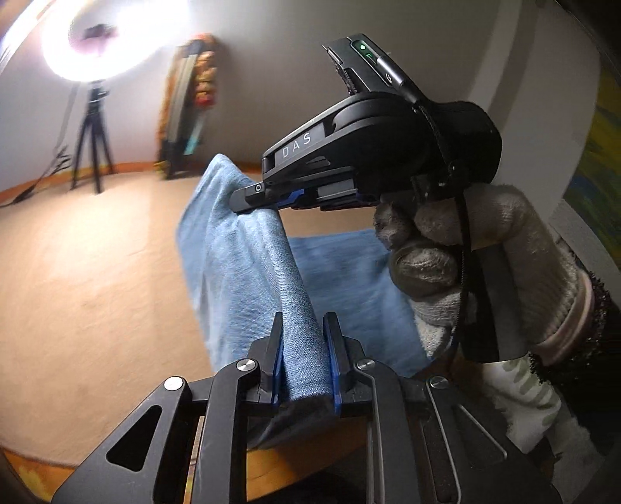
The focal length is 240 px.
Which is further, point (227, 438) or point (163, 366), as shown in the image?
point (163, 366)

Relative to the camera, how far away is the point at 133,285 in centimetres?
22.0

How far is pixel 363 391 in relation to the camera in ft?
0.23

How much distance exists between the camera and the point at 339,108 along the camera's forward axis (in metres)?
0.08

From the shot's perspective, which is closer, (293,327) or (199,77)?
(293,327)

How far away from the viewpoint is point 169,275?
253 millimetres

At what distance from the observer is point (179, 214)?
0.34 meters

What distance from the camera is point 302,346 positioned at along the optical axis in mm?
90

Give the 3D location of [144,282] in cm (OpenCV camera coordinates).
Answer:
(-18.7, 2.7, 23.0)

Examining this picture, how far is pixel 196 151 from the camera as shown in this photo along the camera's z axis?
0.53m

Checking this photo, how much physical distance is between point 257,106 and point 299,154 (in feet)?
1.84

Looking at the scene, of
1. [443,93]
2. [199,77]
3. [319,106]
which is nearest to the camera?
[199,77]

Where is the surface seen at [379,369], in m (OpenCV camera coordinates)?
(0.026, 0.039, 0.075)

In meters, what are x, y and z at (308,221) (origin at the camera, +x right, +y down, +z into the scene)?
(0.003, -0.074, 0.470)

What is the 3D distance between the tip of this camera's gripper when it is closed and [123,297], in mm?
213

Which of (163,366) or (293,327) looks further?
(163,366)

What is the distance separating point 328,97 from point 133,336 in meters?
0.72

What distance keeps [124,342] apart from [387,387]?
0.23 metres

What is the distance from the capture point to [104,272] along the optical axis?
0.696 feet

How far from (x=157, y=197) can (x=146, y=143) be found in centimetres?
22.6

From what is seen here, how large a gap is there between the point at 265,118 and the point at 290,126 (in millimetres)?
81

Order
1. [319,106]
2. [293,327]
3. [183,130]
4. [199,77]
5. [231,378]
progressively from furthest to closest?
1. [319,106]
2. [183,130]
3. [199,77]
4. [293,327]
5. [231,378]

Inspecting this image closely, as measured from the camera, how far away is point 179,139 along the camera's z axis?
42.9cm

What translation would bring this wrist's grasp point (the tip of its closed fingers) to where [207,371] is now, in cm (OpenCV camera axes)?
(-9.0, 6.8, 5.9)

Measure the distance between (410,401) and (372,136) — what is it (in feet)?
0.31

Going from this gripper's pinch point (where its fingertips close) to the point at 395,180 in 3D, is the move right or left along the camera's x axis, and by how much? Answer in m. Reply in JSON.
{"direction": "right", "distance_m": 0.041}

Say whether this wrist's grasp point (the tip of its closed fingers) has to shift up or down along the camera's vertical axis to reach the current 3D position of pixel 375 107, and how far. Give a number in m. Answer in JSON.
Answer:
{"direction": "up", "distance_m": 0.090}
